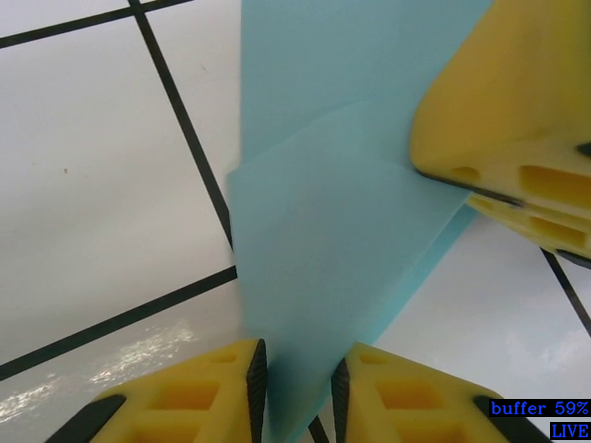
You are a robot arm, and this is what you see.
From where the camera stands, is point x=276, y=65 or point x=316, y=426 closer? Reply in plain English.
Point x=316, y=426.
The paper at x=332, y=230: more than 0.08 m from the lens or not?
Yes.
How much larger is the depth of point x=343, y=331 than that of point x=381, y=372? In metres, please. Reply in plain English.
Depth difference is 0.027 m.
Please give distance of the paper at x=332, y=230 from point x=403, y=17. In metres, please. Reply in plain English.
~0.092 m
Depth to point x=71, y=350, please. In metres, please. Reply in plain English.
Looks like 0.102 m.
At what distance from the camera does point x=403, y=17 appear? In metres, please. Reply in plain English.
Approximately 0.139 m.
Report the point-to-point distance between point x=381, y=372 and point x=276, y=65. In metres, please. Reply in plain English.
Straight line: 0.107 m.
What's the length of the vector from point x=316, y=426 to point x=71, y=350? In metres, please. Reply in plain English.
Approximately 0.074 m.
